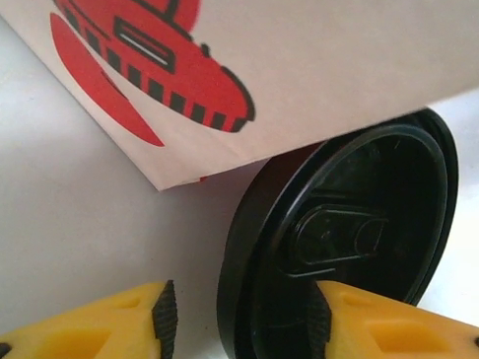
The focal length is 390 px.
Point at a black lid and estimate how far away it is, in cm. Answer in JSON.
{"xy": [354, 208], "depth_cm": 11.9}
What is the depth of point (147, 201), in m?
0.115
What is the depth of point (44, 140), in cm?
10.5
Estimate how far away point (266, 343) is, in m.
0.101
